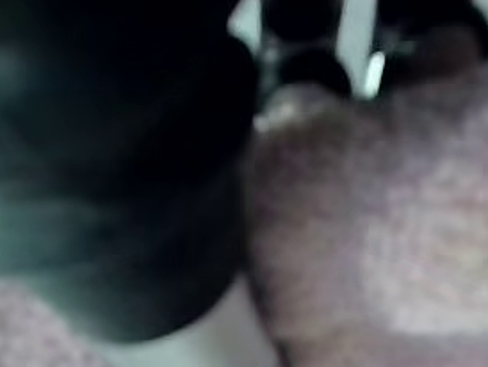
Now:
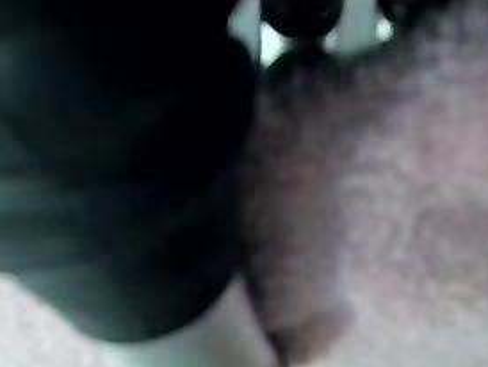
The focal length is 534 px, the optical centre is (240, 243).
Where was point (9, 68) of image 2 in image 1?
on the gripper
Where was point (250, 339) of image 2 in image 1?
moved
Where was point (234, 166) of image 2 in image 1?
on the gripper
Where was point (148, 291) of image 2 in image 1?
on the gripper
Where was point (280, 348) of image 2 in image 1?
on the gripper
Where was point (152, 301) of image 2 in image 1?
on the gripper
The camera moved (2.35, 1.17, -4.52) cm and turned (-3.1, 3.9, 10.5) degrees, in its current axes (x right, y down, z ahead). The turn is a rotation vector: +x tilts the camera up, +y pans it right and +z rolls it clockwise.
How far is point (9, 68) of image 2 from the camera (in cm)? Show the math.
Match in image 1: it moves with the camera, so can't triangulate
Depth ≈ 4.5 cm
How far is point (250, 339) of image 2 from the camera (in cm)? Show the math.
Match in image 1: it moved, so can't triangulate
Depth ≈ 8.6 cm
